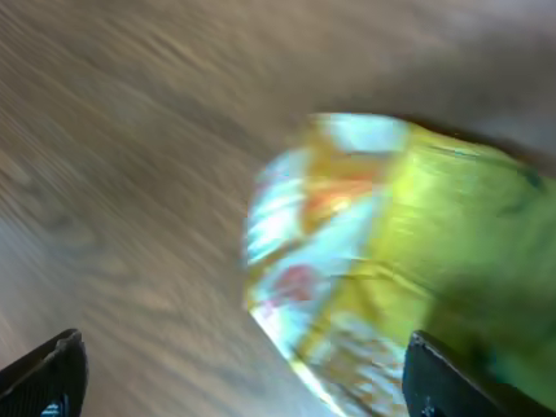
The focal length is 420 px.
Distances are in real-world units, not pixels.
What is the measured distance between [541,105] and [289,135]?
72 millimetres

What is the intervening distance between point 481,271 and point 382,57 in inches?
2.62

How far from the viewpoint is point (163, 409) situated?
20.6 centimetres

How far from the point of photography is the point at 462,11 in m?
0.115

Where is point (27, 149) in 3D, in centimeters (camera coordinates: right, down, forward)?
(-15.1, -3.6, 24.2)

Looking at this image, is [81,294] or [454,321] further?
[81,294]

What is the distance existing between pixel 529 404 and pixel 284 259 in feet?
0.235

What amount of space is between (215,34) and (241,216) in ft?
0.232

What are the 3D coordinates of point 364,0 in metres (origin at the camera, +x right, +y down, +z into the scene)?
(0.026, -0.063, 0.128)

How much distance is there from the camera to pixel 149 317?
0.662 feet

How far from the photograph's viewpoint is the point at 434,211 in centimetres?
11.3

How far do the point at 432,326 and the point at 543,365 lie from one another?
2.6cm

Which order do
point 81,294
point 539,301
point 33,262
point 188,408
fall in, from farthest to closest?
1. point 33,262
2. point 81,294
3. point 188,408
4. point 539,301

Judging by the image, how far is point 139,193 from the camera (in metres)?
0.193

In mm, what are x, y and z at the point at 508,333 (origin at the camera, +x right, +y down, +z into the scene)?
(58, 31, 110)

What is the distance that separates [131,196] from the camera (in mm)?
196

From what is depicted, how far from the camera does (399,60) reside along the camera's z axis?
12.5 cm

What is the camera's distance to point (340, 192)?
120 mm

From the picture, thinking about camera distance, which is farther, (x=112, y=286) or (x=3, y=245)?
(x=3, y=245)

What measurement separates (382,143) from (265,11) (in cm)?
6.6

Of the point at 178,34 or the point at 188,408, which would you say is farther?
the point at 188,408

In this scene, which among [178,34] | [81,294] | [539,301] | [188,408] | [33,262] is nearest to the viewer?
[539,301]

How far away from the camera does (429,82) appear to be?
12.2cm
